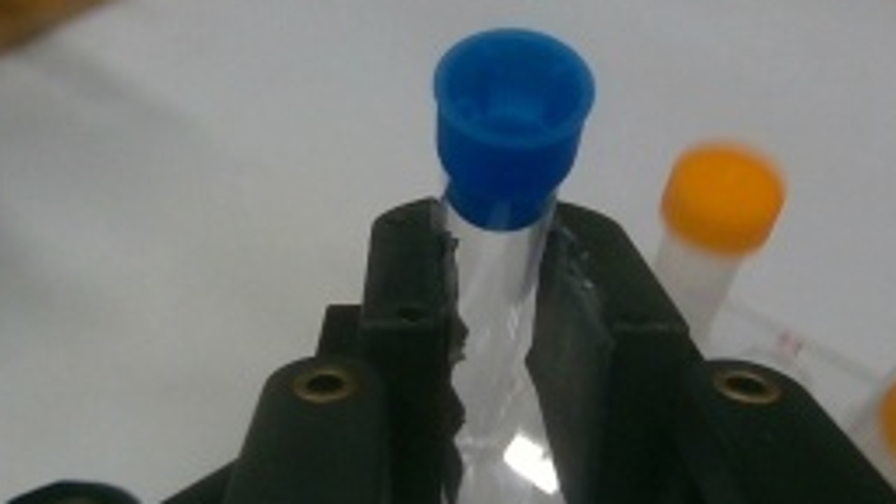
<question>Let me know the depth of the cap at (512, 82). Measure in millimeters.</question>
<answer>Around 65 millimetres.</answer>
<question>I need the width of the cap at (512, 82). Measure in millimeters.</question>
<answer>About 12 millimetres across.</answer>
